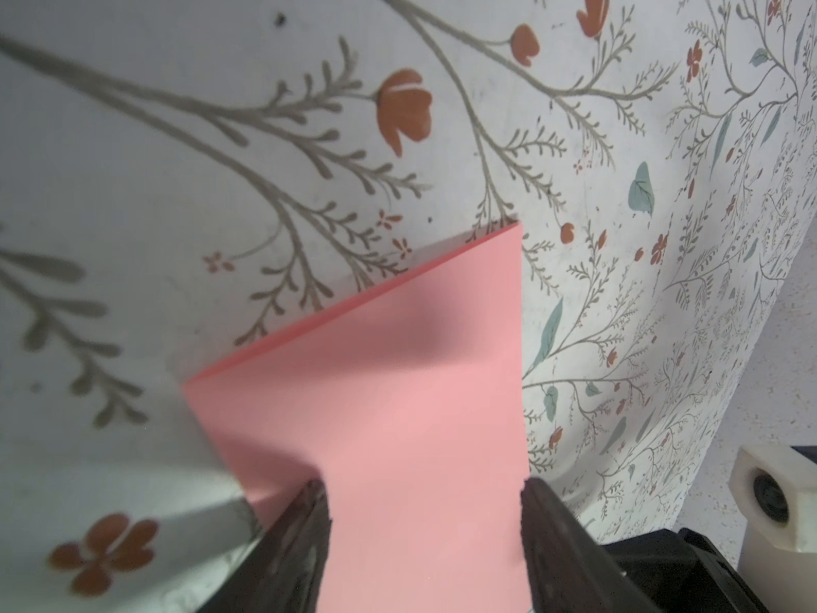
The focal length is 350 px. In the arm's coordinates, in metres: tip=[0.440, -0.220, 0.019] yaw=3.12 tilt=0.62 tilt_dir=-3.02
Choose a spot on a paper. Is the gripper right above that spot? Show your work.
Paper: pixel (391, 368)
Where the gripper would land: (392, 457)
Gap right in the picture ≈ 0.000 m
Gap up in the picture ≈ 0.030 m
Picture right, in the arm's axes = (cos(yaw), sin(yaw)) = (cos(3.12), sin(3.12)) = (-1.000, 0.022)
Picture up, in the arm's axes = (-sin(yaw), cos(yaw)) = (-0.022, -1.000)
Move = gap right × picture right + gap up × picture up = 0.000 × (-1.000, 0.022) + 0.030 × (-0.022, -1.000) = (-0.001, -0.030) m
Goal = tip + move = (0.440, -0.220) + (-0.001, -0.030) = (0.439, -0.250) m
Length of the move = √((-0.001)² + (-0.030)²) = 0.030 m
Lined up (within 0.02 m)? 0.030 ≥ 0.02, so no
